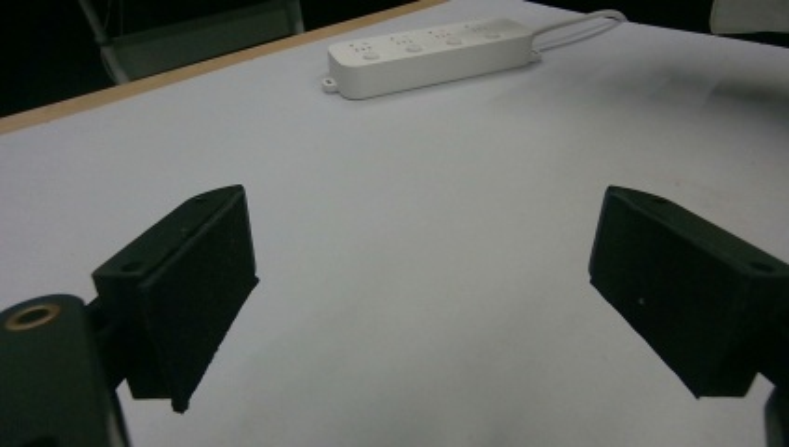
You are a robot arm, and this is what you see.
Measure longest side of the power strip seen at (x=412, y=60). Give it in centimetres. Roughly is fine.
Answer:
20
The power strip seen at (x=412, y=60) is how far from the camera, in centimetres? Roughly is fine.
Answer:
36
